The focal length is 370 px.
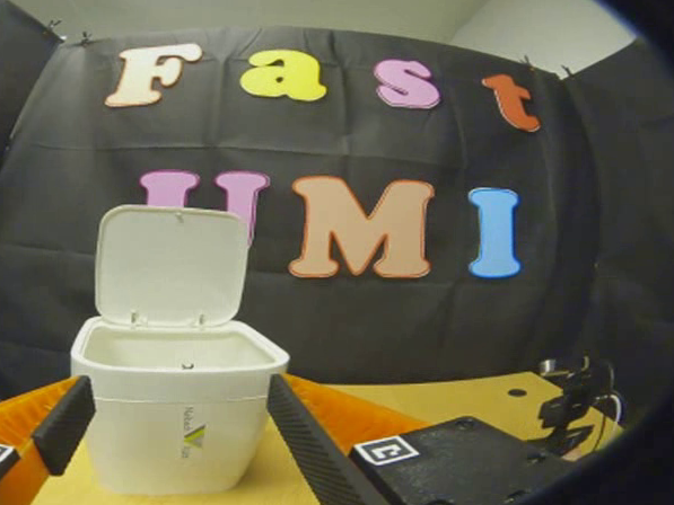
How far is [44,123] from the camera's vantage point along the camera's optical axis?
0.708 m

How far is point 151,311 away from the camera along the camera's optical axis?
39.6cm

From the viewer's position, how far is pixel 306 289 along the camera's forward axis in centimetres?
85.2

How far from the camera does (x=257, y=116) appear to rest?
0.828m

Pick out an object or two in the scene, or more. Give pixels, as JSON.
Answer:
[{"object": "garbage bin", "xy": [177, 413]}]

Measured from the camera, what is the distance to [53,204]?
703 mm

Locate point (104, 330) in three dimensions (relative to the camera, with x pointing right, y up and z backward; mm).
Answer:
(-264, -113, -344)

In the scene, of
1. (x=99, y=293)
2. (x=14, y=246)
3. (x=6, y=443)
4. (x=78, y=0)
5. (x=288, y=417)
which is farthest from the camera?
(x=78, y=0)

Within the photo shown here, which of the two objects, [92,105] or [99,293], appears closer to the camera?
[99,293]

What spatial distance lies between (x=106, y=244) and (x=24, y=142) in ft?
2.557

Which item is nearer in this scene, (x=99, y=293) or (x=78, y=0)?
(x=99, y=293)

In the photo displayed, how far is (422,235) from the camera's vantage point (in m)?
0.884

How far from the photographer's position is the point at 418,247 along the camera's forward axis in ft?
2.901

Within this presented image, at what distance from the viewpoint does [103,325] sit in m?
0.347

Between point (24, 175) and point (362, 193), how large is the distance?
0.928m

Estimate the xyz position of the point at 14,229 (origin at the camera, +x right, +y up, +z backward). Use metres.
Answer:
(-0.836, 0.064, -0.651)

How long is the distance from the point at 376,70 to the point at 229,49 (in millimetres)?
415

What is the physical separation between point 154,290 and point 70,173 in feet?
2.149
